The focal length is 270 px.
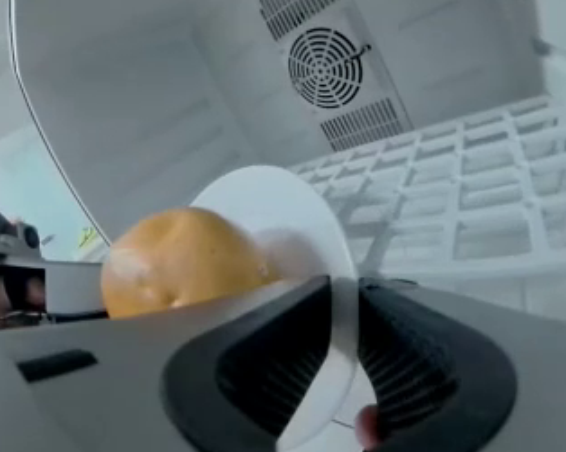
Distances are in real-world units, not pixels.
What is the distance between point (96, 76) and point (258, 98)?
18.3 cm

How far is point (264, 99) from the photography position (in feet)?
0.986

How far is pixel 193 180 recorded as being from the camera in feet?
1.068

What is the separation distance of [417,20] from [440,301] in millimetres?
205

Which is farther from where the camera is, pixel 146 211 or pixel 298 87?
pixel 146 211

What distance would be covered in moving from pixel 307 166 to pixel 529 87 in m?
0.231

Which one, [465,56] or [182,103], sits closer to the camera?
[465,56]

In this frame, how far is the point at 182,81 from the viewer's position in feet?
1.005

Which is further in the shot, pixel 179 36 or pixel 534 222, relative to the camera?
pixel 179 36

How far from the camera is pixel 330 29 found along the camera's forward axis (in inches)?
7.54

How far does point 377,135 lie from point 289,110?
0.107 metres

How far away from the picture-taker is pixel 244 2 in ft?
0.739

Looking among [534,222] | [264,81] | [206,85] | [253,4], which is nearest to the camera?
[534,222]

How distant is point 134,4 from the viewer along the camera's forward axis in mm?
189

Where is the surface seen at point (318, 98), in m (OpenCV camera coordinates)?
(0.032, -0.124, 0.245)

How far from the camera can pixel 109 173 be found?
0.264 m

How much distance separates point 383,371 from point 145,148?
29.8cm

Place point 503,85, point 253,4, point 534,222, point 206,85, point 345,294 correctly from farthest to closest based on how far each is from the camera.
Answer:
point 206,85 > point 253,4 > point 503,85 > point 345,294 > point 534,222

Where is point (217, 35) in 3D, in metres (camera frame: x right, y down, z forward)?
(-0.089, -0.219, 0.273)

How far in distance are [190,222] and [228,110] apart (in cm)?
26.2

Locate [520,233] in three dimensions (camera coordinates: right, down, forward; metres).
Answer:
(0.089, 0.009, 0.082)

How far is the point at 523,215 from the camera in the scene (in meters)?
0.084

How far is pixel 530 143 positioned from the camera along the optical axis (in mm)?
105
